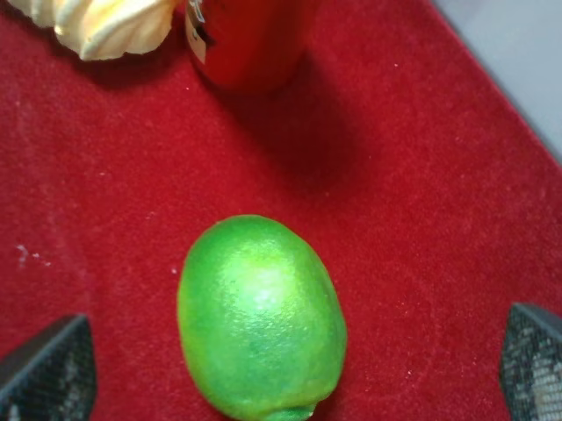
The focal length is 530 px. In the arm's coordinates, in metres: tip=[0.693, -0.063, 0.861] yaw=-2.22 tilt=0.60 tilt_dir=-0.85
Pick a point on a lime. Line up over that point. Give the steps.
Lime: at (261, 317)
Spot straight below the gripper: (257, 334)
Error right in the picture ≈ 0.002 m
Error up in the picture ≈ 0.006 m
Picture right, in the arm's axes = (cos(yaw), sin(yaw)) = (cos(-2.22), sin(-2.22)) = (-0.605, -0.797)
Picture up, in the arm's axes = (-sin(yaw), cos(yaw)) = (0.797, -0.605)
Move = error right * picture right + error up * picture up = 0.002 * (-0.605, -0.797) + 0.006 * (0.797, -0.605) = (0.004, -0.005) m
New position = tip + move = (0.693, -0.063) + (0.004, -0.005) = (0.697, -0.068) m
Length of the move = sqrt(0.004^2 + (-0.005)^2) = 0.006 m
Lined up to begin with (within 0.02 m)? 0.006 < 0.02, so yes
